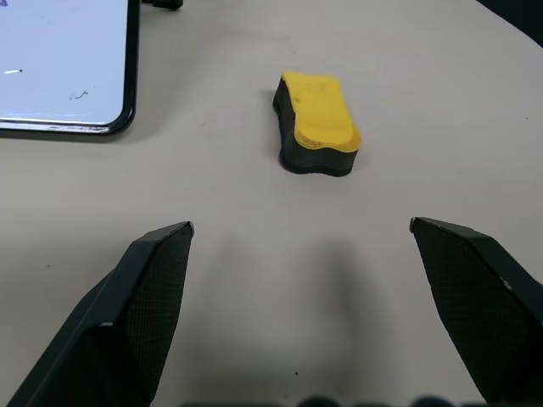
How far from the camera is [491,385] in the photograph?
0.220 ft

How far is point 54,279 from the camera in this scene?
111mm

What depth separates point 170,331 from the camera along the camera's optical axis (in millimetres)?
83

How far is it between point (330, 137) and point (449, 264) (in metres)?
0.087

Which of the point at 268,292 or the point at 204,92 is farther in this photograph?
the point at 204,92

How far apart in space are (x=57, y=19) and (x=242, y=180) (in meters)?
0.114

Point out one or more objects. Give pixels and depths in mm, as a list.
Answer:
- eraser [316, 114]: 164 mm

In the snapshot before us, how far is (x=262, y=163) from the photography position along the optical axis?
0.170 m

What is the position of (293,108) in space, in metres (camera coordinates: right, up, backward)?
(0.012, 0.046, -0.164)

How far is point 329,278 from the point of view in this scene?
0.129 metres

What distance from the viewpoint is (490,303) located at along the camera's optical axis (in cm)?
6.7

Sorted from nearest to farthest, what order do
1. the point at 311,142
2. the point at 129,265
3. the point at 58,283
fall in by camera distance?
1. the point at 129,265
2. the point at 58,283
3. the point at 311,142

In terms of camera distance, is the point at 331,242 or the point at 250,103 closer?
the point at 331,242

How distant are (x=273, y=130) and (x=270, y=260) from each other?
85 millimetres

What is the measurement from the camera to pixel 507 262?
69 millimetres

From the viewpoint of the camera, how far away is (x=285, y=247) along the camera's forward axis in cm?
13.6

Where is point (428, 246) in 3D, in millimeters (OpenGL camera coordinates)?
(46, -12, -95)

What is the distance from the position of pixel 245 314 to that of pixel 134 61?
0.421 feet
